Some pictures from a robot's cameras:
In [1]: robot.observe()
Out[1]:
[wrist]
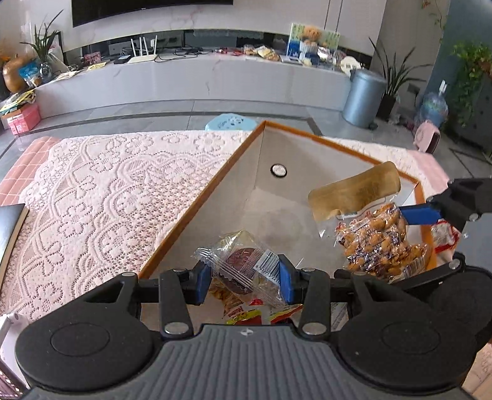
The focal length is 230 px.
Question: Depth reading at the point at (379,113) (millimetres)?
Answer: about 1658 mm

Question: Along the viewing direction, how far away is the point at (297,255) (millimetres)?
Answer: about 278 mm

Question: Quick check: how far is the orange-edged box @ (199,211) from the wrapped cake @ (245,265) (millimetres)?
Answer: about 71 mm

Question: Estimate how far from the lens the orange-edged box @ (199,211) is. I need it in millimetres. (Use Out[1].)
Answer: about 183 mm

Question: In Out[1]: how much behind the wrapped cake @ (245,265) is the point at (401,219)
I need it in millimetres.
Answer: about 41 mm

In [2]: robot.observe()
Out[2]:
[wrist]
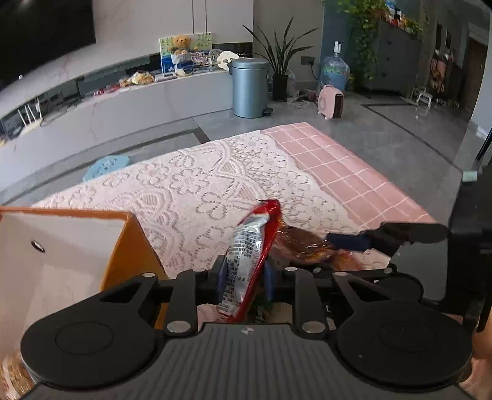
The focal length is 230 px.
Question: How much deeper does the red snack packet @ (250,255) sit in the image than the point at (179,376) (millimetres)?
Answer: about 83 mm

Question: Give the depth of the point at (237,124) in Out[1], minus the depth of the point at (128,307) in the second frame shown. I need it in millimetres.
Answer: 924 mm

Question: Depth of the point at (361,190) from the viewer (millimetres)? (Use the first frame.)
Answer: about 179 mm

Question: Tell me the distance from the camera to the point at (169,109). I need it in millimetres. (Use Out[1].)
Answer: about 1377 mm

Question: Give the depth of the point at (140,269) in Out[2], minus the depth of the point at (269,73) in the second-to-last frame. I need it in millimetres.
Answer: -1236 mm

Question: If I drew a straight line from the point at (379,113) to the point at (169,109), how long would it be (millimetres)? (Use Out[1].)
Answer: about 1645 mm

